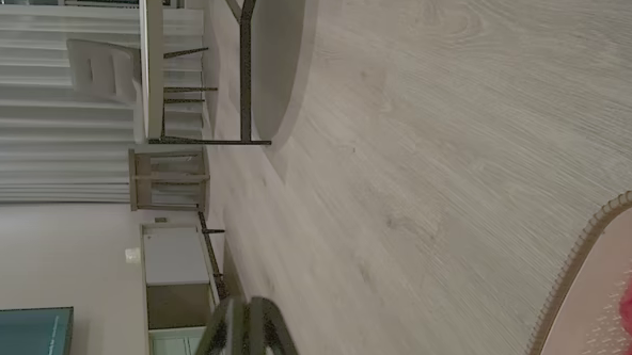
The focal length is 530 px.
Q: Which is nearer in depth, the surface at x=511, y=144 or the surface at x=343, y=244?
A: surface at x=511, y=144
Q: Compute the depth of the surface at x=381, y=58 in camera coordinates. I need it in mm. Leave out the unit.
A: 1138
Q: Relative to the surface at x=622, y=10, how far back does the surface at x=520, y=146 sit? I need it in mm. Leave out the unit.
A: 148
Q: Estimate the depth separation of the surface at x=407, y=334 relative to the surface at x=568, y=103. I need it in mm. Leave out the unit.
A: 365
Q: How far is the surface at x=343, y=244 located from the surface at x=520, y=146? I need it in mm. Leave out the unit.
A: 661
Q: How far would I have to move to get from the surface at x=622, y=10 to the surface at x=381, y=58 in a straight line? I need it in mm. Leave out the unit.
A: 573
